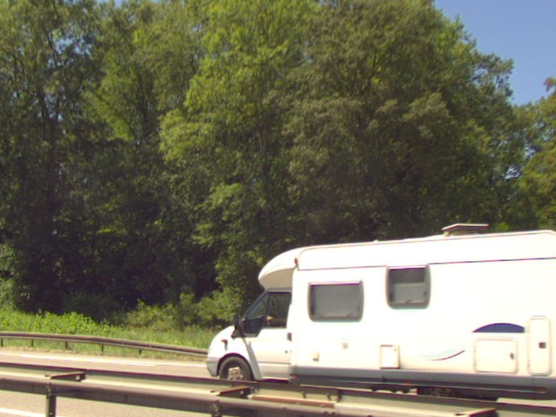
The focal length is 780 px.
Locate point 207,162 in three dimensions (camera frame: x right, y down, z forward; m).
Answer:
(-4.31, -2.65, 47.53)

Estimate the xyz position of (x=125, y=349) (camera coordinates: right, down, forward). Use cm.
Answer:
(-635, 567, 3189)

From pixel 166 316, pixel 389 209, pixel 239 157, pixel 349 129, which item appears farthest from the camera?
pixel 166 316

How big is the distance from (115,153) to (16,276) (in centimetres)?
1084

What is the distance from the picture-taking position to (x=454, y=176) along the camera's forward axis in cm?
4845

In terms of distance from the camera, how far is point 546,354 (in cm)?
1155

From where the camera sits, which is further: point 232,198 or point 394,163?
point 232,198

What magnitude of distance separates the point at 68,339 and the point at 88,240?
22.4 metres

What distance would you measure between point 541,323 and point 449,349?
1318 mm

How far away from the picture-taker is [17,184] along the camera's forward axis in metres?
50.3

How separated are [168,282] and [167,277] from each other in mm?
294

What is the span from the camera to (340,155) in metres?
35.7

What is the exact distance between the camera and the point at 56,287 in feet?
172

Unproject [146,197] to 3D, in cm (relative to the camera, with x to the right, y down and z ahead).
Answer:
(-849, -74, 4999)

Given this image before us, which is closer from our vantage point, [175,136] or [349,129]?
[349,129]

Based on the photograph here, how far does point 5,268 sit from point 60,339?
22.4 m

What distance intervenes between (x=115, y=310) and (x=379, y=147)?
2005cm

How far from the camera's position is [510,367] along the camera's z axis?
38.7 ft

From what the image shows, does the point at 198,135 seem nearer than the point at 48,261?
Yes

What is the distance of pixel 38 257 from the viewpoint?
50.6 m

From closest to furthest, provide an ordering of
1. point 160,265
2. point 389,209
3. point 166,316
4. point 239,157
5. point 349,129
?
point 349,129, point 389,209, point 239,157, point 166,316, point 160,265

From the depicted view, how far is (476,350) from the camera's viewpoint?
12035 mm

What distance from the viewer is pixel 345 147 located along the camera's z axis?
136ft
